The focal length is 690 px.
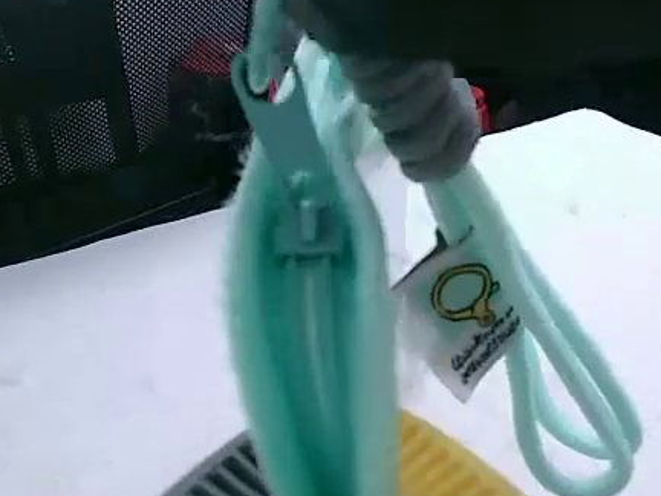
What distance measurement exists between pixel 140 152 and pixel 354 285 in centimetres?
57.6

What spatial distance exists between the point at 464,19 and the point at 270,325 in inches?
1.93

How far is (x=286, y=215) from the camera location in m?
0.100

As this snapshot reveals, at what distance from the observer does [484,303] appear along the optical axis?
14.3cm

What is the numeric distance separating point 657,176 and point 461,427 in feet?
1.218

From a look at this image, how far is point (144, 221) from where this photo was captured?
692mm

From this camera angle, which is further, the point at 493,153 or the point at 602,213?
the point at 493,153

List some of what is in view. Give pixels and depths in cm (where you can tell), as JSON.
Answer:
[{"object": "small slider", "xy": [303, 213], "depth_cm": 9.9}, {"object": "white tag", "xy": [462, 317], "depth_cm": 14.4}, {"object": "round mint pull cord", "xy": [569, 414]}]

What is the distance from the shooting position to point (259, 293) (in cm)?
9.9

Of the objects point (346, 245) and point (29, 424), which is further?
point (29, 424)

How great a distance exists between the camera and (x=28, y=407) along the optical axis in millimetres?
351

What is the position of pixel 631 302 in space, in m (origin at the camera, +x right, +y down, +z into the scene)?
(0.189, 0.034, 0.424)

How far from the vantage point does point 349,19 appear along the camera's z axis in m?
0.094

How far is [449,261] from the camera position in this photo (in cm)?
13.9

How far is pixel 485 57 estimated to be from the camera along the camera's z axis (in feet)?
0.299

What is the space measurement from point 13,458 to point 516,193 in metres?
0.403

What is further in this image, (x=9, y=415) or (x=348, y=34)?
(x=9, y=415)

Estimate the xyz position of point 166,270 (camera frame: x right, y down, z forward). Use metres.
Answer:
(-0.106, 0.015, 0.457)
